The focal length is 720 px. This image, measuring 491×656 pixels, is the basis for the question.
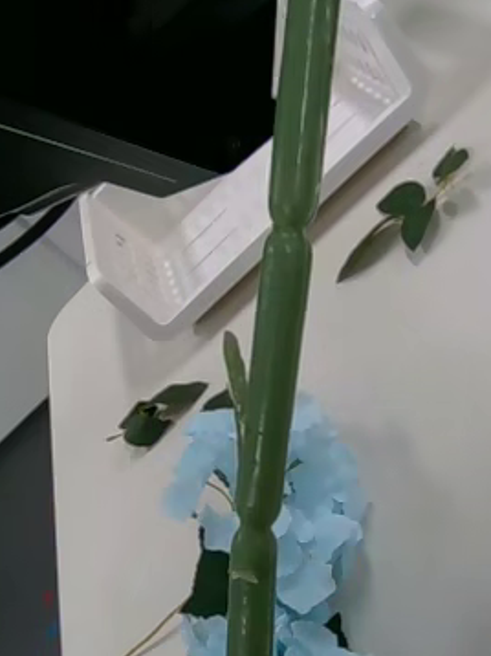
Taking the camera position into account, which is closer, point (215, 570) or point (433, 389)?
point (215, 570)

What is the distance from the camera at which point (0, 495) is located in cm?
274.0

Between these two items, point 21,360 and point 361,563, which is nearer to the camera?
point 361,563

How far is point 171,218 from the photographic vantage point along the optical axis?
3.161 ft

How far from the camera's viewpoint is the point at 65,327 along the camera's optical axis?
42.16 inches

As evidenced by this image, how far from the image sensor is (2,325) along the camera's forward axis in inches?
105.67

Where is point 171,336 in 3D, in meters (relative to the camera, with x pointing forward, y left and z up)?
(0.756, 0.077, -0.010)

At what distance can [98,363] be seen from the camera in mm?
907

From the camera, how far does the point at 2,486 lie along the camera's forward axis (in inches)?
109.43

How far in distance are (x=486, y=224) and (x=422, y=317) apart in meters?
0.089

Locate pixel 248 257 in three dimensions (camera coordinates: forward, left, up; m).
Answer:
(0.728, -0.003, 0.067)

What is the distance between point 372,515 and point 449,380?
0.350 ft

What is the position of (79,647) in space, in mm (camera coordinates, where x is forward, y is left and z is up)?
(580, 142, -273)

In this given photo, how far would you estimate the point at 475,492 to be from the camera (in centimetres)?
42.0

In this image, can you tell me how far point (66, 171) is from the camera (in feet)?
0.466

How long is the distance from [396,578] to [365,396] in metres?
0.155

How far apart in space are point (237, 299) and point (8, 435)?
2442mm

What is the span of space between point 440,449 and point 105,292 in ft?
1.318

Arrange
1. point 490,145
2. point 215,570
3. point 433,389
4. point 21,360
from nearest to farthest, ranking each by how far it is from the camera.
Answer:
point 215,570
point 433,389
point 490,145
point 21,360

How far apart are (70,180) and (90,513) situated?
607mm

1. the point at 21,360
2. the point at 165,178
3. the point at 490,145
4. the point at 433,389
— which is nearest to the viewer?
the point at 165,178

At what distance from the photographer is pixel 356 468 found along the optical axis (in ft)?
1.565

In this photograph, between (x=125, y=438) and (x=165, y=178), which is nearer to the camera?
(x=165, y=178)
